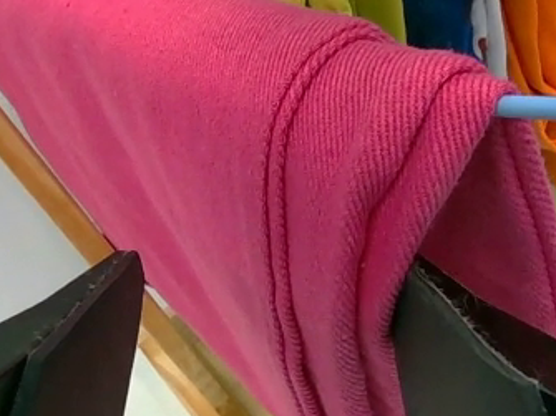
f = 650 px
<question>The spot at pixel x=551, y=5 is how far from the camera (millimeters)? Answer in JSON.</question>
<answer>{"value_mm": 344}</answer>
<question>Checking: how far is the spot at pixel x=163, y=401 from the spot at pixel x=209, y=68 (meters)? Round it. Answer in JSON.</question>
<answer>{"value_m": 0.50}</answer>
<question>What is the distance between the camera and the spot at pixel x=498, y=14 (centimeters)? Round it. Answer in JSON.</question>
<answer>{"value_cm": 32}</answer>
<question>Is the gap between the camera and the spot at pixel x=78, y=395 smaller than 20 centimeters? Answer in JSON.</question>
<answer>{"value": true}</answer>
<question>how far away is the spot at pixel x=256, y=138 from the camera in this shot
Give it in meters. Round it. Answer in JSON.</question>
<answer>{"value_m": 0.13}</answer>
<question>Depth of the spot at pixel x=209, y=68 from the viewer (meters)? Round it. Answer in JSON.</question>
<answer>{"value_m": 0.14}</answer>
